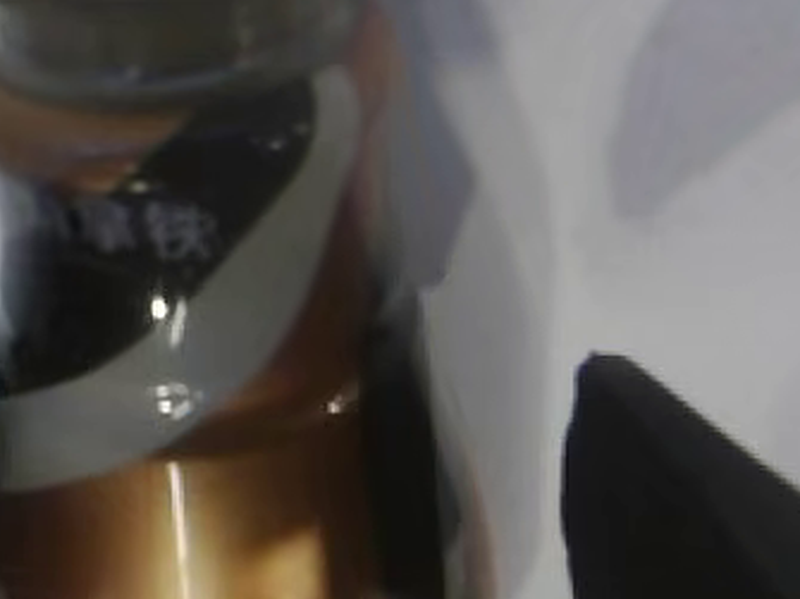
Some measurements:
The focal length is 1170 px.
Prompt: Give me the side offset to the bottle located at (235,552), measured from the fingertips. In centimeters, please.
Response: The TCP must translate sideways to align with the bottle located at (235,552), by 0.3 cm left.

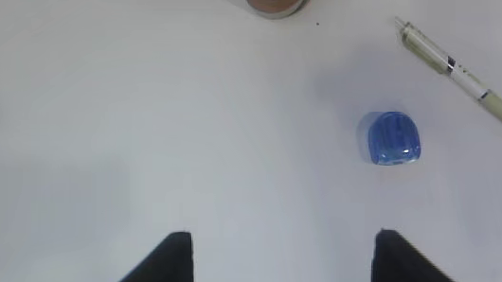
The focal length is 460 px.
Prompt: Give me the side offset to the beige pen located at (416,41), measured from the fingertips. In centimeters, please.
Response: The TCP must translate sideways to align with the beige pen, by 11.0 cm right.

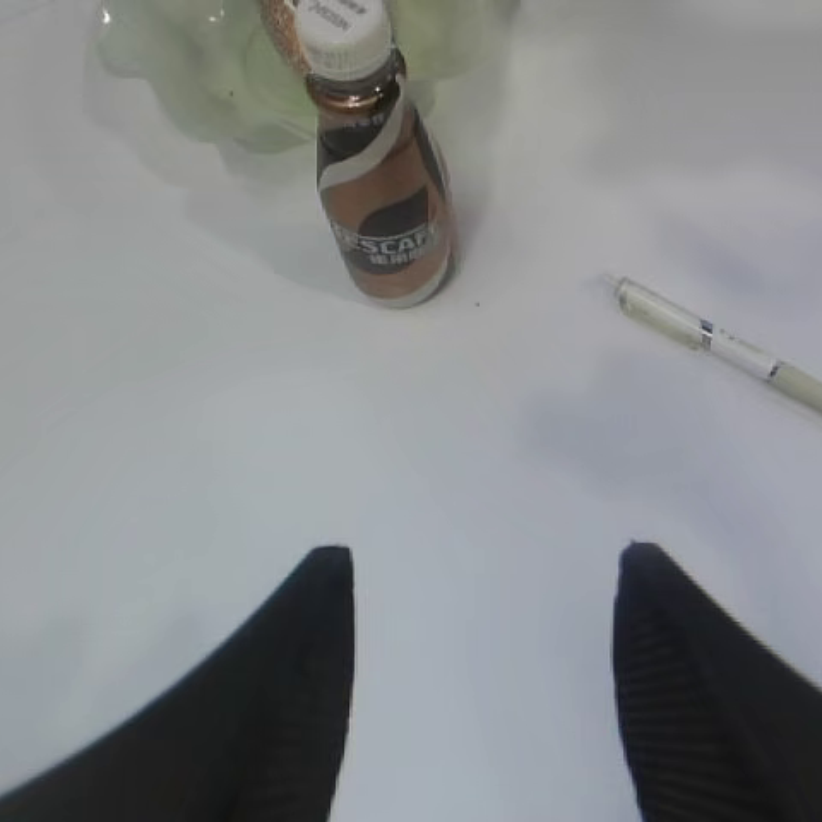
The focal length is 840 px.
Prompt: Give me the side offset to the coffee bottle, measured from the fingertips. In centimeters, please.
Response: The TCP must translate sideways to align with the coffee bottle, by 3.8 cm left.

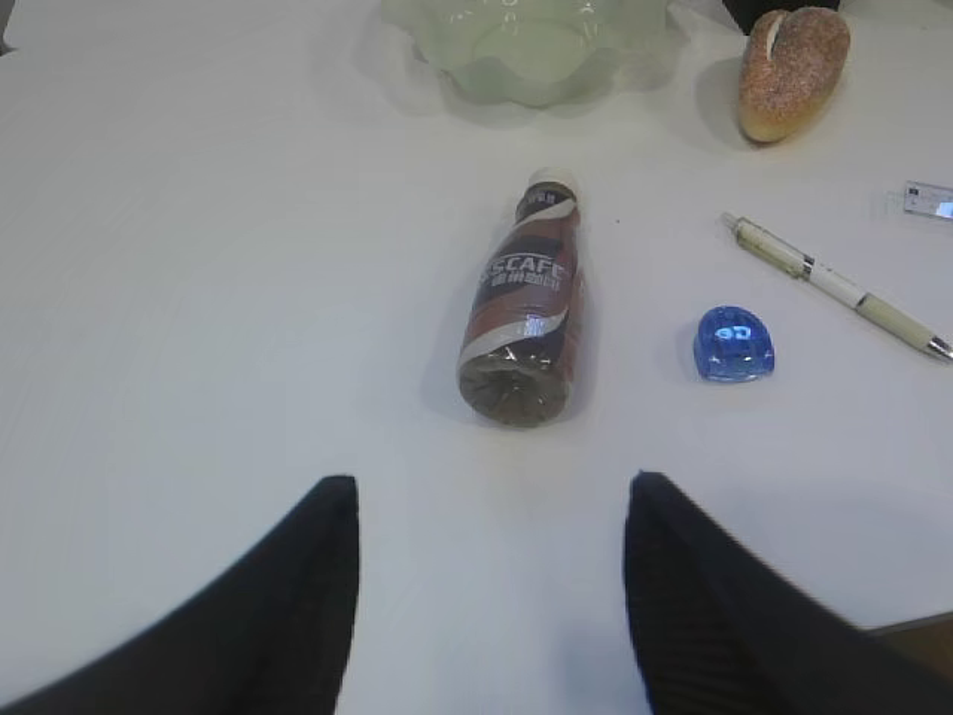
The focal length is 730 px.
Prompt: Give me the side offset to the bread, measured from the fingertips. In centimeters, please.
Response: The TCP must translate sideways to align with the bread, by 19.1 cm right.

